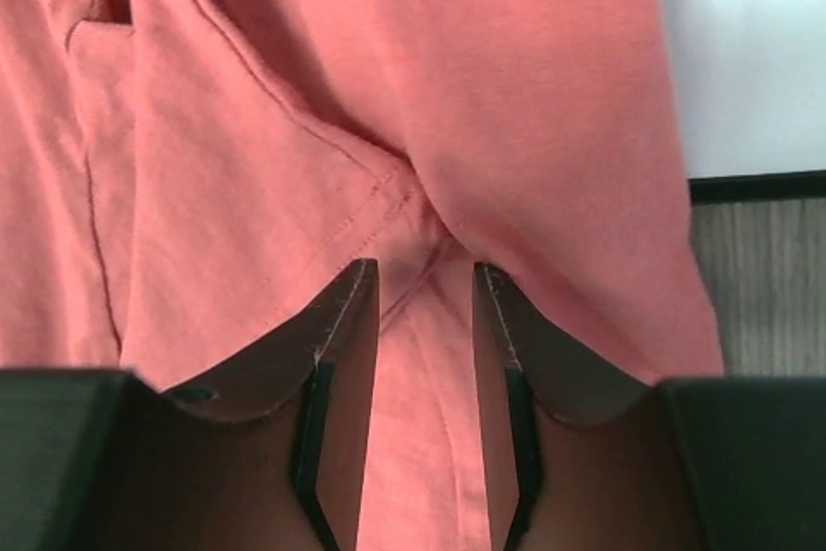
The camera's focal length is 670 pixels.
Question: If you cut the photo in half but wanted to keep the part of the salmon t-shirt at (x=232, y=40), which half would you throw away, left or right?
A) right
B) left
Answer: A) right

Question: If the salmon t-shirt at (x=232, y=40) must end up exactly halfway across the photo, which way does it travel, right or left?
A) left
B) right
Answer: B) right

